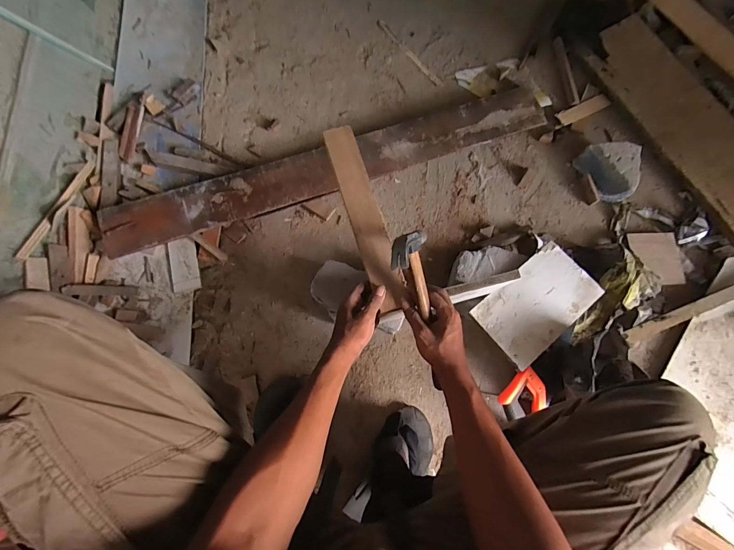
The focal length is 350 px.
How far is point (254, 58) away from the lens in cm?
94.3

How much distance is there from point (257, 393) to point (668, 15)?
4.632 ft

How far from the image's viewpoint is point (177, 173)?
822 millimetres

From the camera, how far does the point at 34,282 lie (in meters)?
0.682

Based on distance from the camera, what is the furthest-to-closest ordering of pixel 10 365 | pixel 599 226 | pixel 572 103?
pixel 572 103 → pixel 599 226 → pixel 10 365

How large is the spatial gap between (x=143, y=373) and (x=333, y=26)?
3.414ft

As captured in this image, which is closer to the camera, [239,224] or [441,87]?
[239,224]

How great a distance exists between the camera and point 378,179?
2.830ft

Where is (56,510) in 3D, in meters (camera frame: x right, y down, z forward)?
(-0.234, 0.178, 0.262)

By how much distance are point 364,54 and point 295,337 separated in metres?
0.792

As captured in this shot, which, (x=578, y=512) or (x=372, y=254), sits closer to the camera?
(x=578, y=512)

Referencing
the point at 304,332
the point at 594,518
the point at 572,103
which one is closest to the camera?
the point at 594,518

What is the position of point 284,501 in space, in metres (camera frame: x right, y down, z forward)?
(-0.078, 0.215, 0.329)

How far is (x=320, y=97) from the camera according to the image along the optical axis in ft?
3.023

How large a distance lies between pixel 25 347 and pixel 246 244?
54.4 centimetres

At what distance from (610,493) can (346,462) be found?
43.7 centimetres

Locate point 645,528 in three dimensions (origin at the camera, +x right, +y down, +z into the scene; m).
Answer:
(0.287, 0.262, 0.358)

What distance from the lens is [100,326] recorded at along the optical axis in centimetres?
30.7

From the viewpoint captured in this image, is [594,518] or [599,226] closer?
[594,518]

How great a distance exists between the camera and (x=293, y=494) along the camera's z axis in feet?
1.112

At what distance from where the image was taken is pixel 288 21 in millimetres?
981

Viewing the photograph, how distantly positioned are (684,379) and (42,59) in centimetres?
158.0

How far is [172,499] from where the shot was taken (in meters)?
0.305
